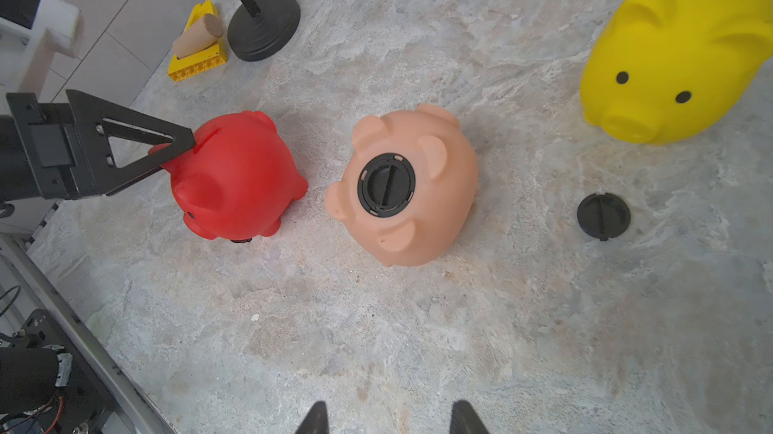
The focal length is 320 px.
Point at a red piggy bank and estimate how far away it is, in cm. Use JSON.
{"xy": [236, 180], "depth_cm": 29.5}
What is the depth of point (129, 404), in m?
0.343
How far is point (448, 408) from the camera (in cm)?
25.9
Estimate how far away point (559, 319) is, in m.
0.255
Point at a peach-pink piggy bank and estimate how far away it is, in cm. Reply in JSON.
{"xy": [401, 198], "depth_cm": 22.5}
